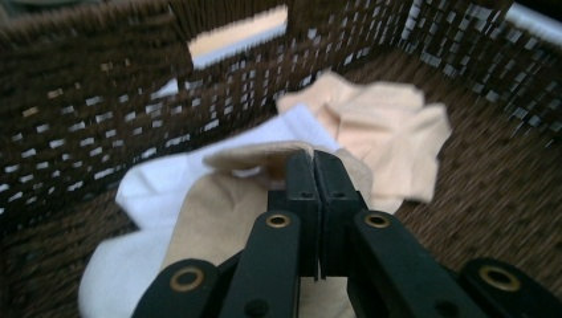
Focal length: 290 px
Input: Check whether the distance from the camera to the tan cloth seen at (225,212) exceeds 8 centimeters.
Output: yes
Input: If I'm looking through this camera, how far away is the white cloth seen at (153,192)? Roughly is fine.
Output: ~18 centimeters
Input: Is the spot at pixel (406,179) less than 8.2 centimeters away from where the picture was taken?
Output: no
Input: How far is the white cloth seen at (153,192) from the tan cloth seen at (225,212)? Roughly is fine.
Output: ~6 centimeters
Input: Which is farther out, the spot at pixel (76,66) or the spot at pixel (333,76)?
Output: the spot at pixel (333,76)
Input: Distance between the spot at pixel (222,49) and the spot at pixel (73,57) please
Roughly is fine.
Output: ~8 centimeters
